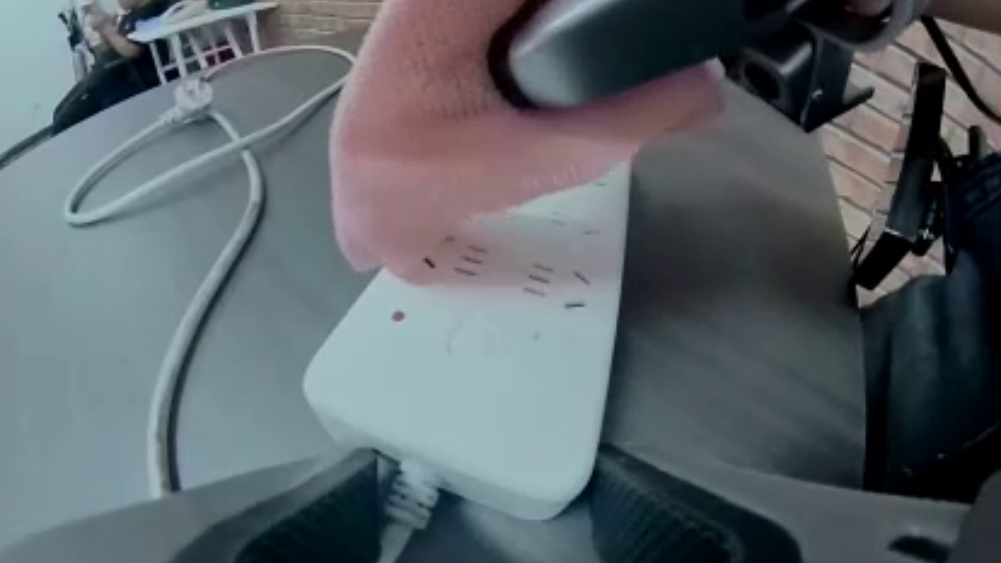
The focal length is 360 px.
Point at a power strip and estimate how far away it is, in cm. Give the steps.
Pixel: (499, 346)
Edges: (351, 307), (613, 347)
Span in the image = sqrt((613 - 351)^2 + (347 - 307)^2) = 265 px
Actual span ≈ 8.5 cm
Distance = focal length * actual span / span in the image = 360 * 8.5 / 265 = 11.5 cm
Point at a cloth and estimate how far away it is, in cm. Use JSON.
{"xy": [436, 80], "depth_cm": 9.4}
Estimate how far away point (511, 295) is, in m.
0.123
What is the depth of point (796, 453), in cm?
10.8
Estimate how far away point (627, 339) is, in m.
0.145
